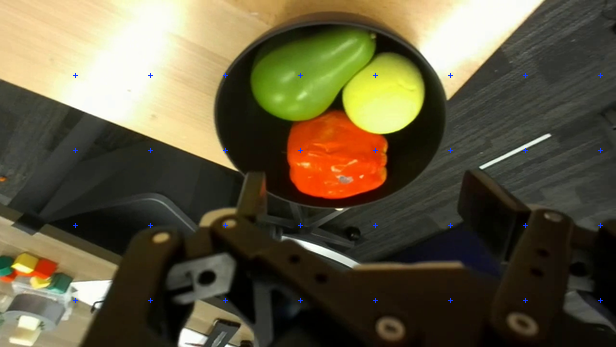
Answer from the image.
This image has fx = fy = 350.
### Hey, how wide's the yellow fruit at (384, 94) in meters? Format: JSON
{"result_m": 0.058}

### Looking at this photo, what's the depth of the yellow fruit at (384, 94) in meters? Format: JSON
{"result_m": 0.245}

